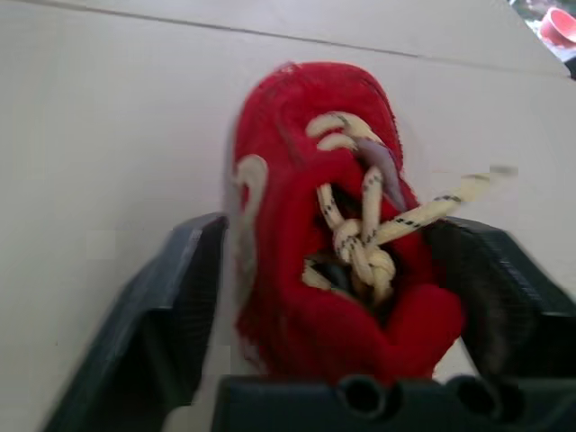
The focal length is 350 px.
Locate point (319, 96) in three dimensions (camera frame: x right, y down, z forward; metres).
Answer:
(0.011, -0.042, 0.124)

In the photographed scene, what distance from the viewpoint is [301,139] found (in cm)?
10.7

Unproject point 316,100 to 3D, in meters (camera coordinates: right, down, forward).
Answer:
(0.010, -0.040, 0.123)

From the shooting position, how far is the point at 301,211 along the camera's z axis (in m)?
0.089

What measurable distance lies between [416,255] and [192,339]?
57mm

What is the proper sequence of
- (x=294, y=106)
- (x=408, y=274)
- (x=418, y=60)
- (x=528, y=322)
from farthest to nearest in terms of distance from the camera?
(x=418, y=60) → (x=294, y=106) → (x=408, y=274) → (x=528, y=322)

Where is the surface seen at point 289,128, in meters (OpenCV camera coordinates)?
(0.000, -0.028, 0.113)

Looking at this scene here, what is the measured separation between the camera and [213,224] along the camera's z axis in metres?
0.088

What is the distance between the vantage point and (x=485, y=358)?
70 millimetres

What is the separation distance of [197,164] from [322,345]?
10.0cm

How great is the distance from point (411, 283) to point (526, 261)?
0.97 inches

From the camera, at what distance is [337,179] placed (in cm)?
9.5

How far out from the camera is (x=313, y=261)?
92 mm

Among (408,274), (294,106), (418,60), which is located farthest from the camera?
(418,60)

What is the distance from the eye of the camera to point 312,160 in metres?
0.095

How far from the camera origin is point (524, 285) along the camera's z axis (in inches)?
2.52

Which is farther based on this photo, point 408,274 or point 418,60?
point 418,60

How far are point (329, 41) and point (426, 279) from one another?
0.172 metres

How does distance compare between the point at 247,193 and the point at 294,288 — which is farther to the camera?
the point at 247,193

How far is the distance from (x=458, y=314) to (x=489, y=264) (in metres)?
0.013

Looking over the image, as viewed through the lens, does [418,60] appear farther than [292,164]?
Yes

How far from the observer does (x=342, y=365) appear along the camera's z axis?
68 mm
